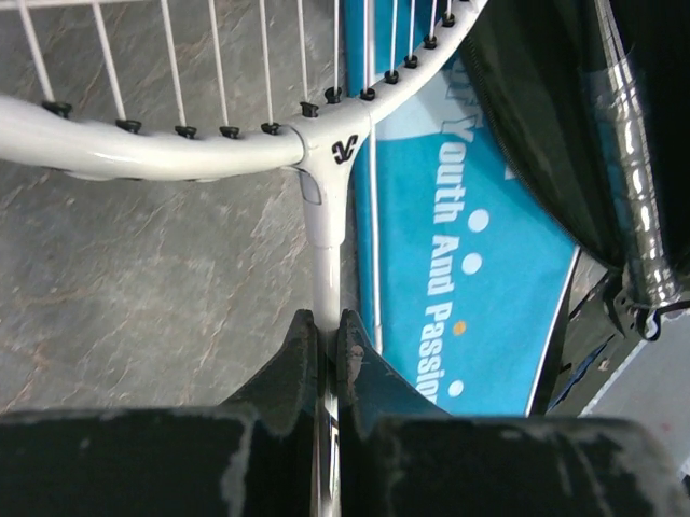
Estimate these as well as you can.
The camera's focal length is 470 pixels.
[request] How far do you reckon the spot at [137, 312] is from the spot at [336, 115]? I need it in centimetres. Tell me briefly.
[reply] roughly 14.4 centimetres
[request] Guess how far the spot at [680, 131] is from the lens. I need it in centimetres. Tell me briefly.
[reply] Its depth is about 21.1 centimetres.
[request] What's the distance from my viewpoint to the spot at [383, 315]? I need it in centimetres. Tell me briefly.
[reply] I'd say 24.4 centimetres.
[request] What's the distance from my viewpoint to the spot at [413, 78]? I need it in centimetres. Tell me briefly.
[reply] 11.5 centimetres, roughly.
